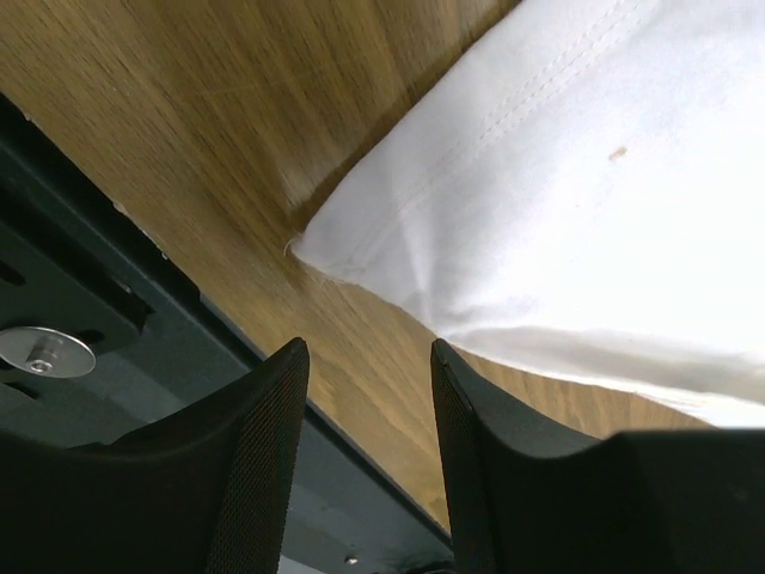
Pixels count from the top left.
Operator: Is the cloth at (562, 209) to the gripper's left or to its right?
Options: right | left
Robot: right
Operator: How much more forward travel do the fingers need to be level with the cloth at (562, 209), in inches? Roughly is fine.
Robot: 1 inch
